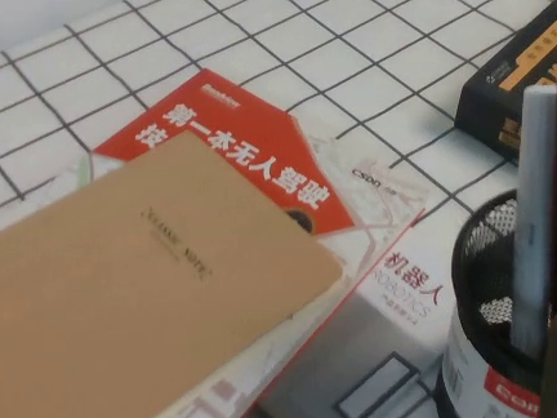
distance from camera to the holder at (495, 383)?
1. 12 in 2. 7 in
1. 12 in
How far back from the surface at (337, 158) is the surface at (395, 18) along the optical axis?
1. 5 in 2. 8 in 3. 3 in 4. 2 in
1. 5 in
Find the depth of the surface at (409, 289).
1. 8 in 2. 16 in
2. 16 in
